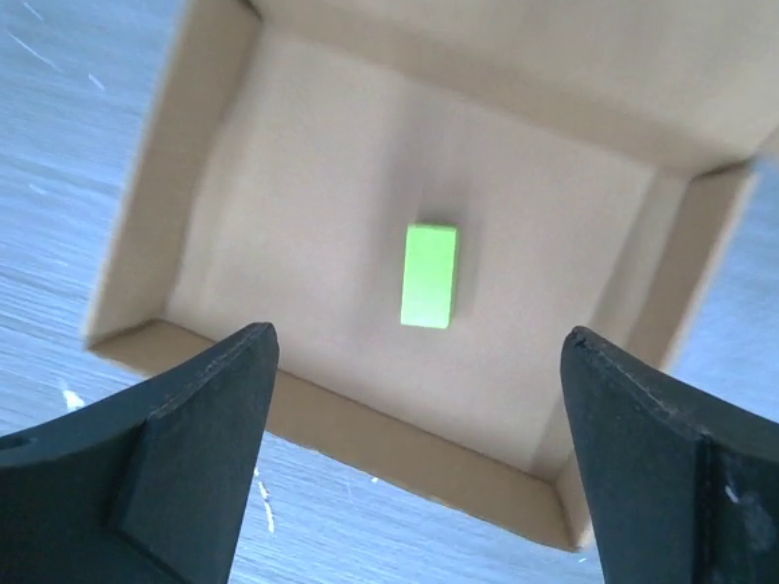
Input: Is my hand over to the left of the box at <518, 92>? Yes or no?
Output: Yes
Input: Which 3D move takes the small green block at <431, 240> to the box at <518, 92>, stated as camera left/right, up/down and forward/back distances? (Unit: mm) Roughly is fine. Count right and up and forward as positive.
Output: (+42, +71, -6)
